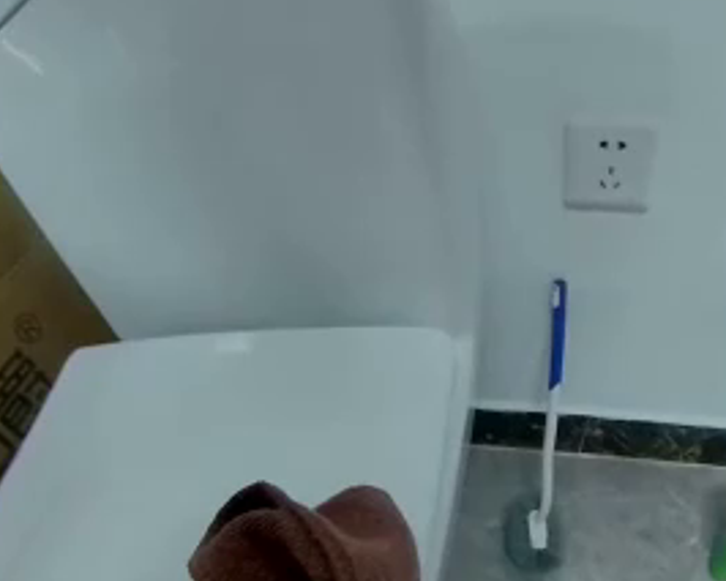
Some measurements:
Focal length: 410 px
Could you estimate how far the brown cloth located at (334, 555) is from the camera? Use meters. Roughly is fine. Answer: 0.08
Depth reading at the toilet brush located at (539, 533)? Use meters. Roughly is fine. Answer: 0.46
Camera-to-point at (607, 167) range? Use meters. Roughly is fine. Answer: 0.40
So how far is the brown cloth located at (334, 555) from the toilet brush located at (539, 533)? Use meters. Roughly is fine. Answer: 0.51
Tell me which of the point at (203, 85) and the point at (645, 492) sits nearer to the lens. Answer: point at (203, 85)
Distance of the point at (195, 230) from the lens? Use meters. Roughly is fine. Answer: 0.29
